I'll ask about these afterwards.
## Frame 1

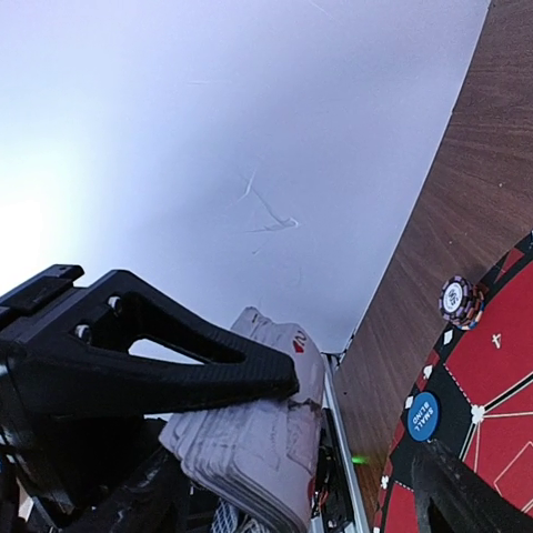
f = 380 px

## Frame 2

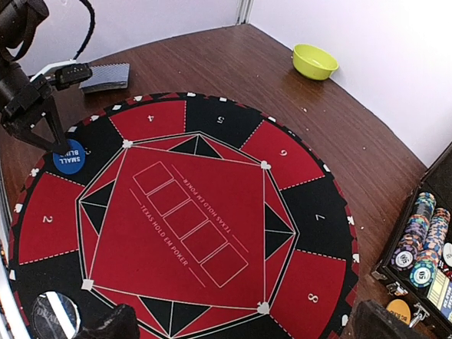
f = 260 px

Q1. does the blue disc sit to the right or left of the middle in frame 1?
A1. right

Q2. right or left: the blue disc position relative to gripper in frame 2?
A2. left

